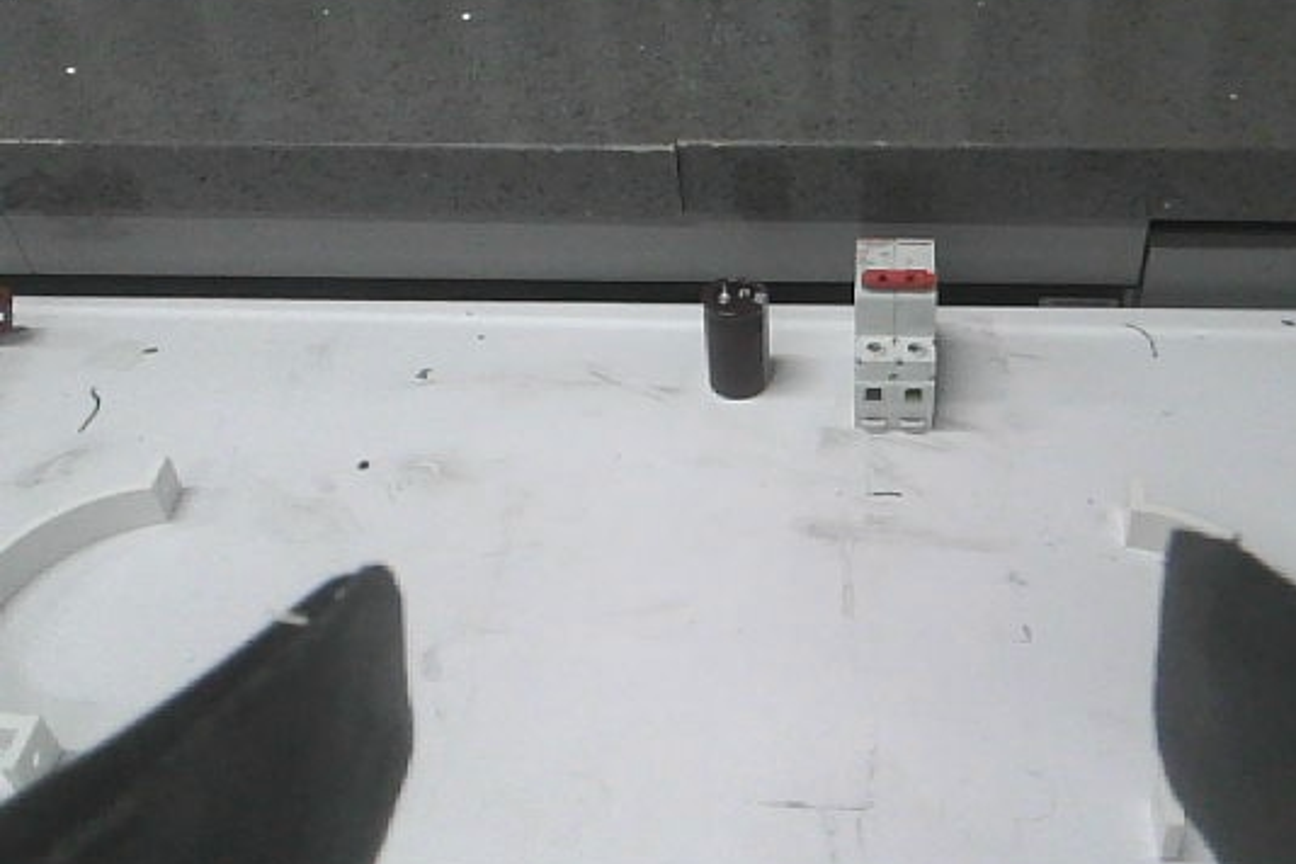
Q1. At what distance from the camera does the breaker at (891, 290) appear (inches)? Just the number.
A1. 20.4

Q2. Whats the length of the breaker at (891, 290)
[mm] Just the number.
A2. 86

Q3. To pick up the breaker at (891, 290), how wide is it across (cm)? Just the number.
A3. 3.6

